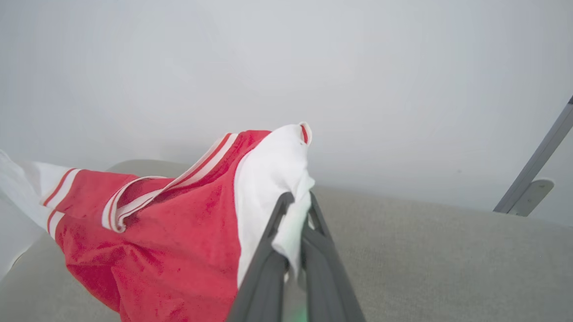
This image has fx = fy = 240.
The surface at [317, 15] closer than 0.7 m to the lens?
Yes.
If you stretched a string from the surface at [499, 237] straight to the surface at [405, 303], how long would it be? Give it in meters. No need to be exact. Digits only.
0.20
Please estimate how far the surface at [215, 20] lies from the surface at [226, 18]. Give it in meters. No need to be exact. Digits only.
0.02
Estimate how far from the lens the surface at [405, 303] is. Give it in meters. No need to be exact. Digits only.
0.32
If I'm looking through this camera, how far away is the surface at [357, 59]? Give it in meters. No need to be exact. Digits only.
0.41
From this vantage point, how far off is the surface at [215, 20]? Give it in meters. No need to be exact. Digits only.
0.44
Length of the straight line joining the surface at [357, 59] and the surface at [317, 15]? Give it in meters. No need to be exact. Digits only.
0.10
